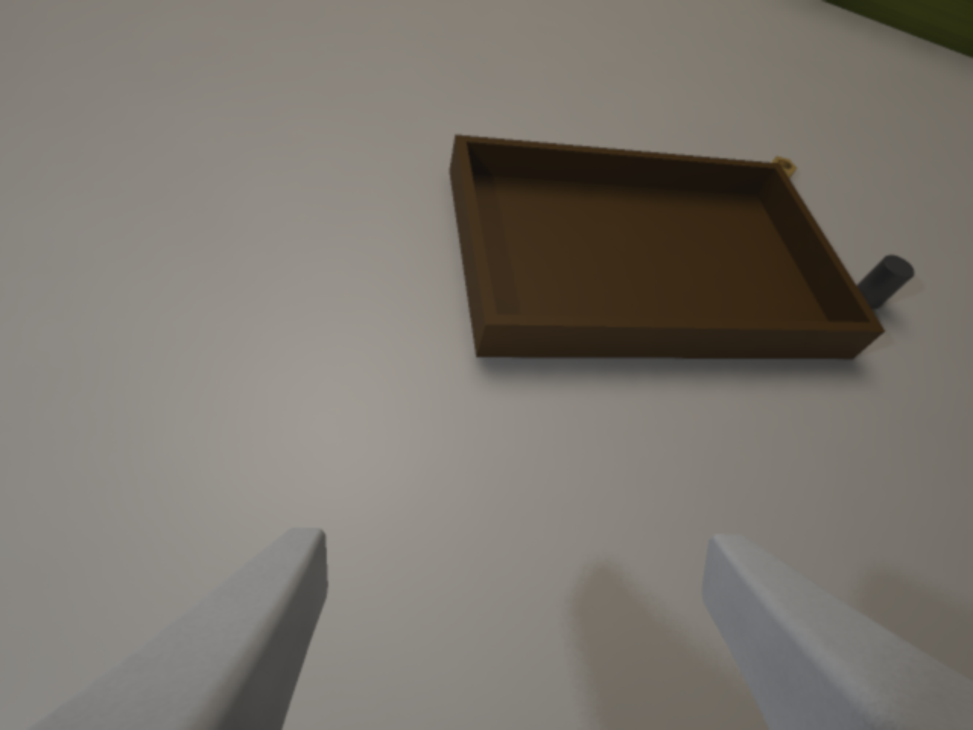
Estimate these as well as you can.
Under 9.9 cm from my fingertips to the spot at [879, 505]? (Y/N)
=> N.
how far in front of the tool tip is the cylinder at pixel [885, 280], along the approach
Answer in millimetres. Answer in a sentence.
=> Along the tool axis, the cylinder at pixel [885, 280] sits beyond the tool tip by 231 mm.
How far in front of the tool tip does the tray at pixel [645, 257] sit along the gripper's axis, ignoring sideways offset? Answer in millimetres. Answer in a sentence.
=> Only counting the approach direction, the tray at pixel [645, 257] is forward of the fingertip plane by 237 mm.
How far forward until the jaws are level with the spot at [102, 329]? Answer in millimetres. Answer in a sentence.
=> The fingertips would come level with the spot at [102, 329] after a forward move of 149 mm.
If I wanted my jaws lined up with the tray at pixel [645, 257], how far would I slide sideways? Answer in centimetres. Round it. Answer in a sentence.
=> Measured sideways from the fingers, the position of the tray at pixel [645, 257] is 9 cm to the right.
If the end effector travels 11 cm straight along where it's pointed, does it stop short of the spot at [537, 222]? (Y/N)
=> Y.
